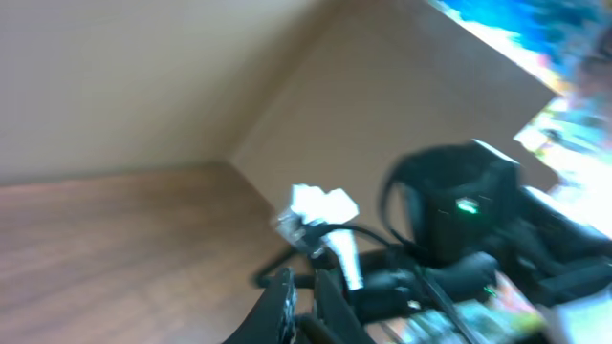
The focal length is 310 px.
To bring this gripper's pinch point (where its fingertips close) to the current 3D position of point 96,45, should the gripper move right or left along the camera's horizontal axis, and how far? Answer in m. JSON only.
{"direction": "left", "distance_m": 0.338}

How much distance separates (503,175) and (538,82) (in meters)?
0.792

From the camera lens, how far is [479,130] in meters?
0.838

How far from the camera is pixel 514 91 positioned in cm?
80.7

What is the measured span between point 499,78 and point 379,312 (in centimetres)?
82.0

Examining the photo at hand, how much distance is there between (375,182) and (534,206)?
71.7 centimetres

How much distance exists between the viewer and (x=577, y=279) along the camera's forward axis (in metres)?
0.209

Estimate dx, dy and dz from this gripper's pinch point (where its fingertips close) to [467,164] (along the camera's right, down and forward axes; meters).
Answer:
(0.105, -0.039, 0.104)

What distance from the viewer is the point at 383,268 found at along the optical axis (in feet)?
0.792

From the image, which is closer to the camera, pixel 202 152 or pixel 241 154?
pixel 202 152

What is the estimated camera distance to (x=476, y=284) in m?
0.229

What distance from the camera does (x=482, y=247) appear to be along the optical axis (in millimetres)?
221

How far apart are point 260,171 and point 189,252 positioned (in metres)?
0.469

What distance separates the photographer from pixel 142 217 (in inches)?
27.00

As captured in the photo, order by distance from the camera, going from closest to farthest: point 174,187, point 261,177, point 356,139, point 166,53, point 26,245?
point 26,245, point 166,53, point 174,187, point 356,139, point 261,177

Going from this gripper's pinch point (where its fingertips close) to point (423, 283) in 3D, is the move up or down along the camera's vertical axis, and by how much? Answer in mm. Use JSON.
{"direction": "down", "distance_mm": 50}

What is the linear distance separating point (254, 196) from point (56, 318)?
662 mm

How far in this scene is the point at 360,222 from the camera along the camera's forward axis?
38.52 inches

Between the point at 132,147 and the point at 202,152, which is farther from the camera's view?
the point at 202,152

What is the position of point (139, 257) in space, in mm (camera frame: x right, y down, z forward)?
(-328, 166, 603)

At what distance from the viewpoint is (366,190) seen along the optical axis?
3.168ft

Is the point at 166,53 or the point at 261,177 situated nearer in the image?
the point at 166,53

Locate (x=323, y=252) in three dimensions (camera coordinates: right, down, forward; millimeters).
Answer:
(13, 61, 238)

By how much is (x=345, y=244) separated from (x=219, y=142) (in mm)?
841

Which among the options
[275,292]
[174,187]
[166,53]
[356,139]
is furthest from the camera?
[356,139]

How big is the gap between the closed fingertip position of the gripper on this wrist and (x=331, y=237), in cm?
13.7

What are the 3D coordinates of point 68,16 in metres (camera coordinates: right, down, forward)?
(-0.339, -0.222, 0.436)
